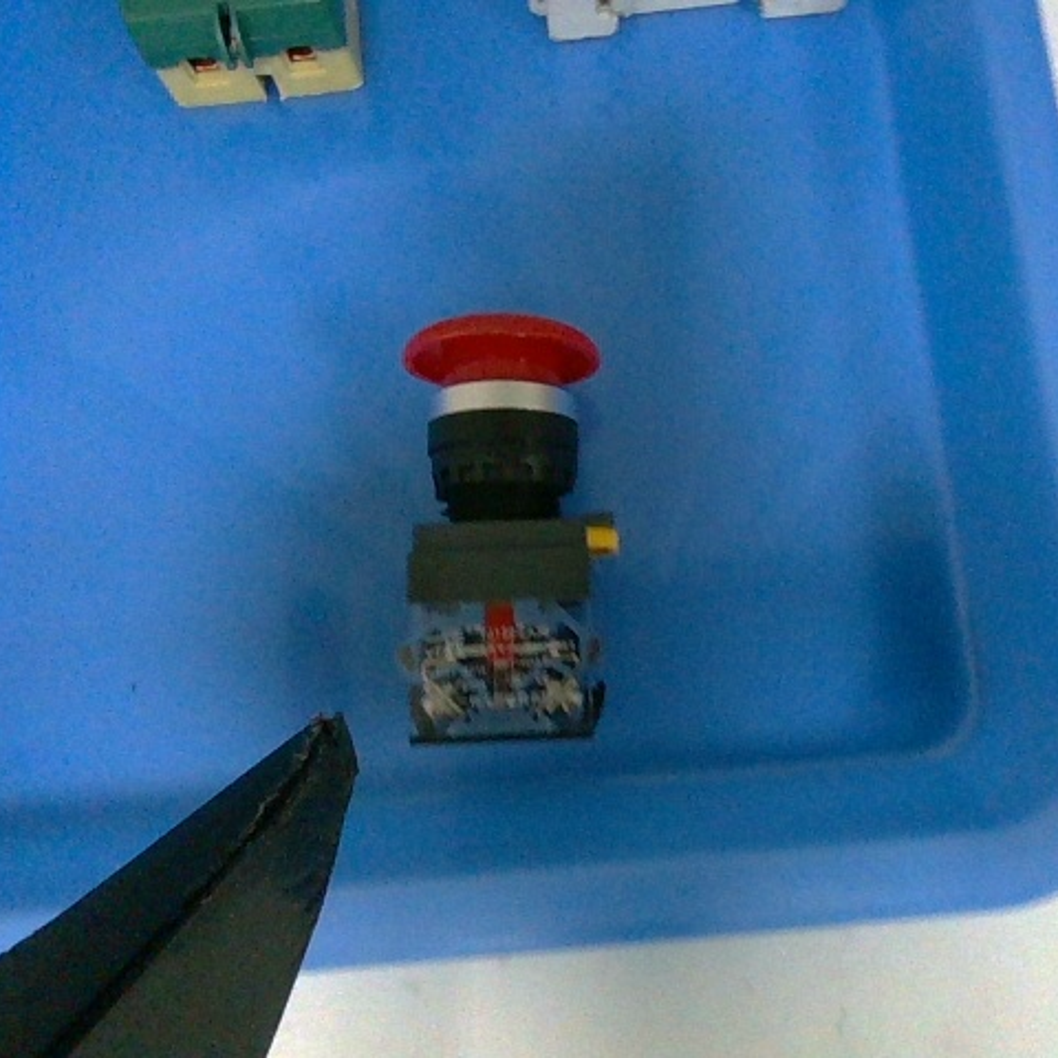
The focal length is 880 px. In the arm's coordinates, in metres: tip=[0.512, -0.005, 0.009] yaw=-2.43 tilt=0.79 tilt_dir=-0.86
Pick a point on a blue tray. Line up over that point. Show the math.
Blue tray: at (873, 600)
Where the gripper would land: (648, 752)
Offset right in the image ≈ 0.050 m
Offset up in the image ≈ 0.033 m
Image right, in the arm's axes = (cos(yaw), sin(yaw)) = (cos(-2.43), sin(-2.43)) = (-0.757, -0.653)
Image up, in the arm's axes = (-sin(yaw), cos(yaw)) = (0.653, -0.757)
Move = offset right × image right + offset up × image up = 0.050 × (-0.757, -0.653) + 0.033 × (0.653, -0.757) = (-0.016, -0.058) m
New position = tip + move = (0.512, -0.005) + (-0.016, -0.058) = (0.496, -0.063) m
Length of the move = √((-0.016)² + (-0.058)²) = 0.060 m
Lined up before the move (within 0.02 m)? 0.060 ≥ 0.02, so no
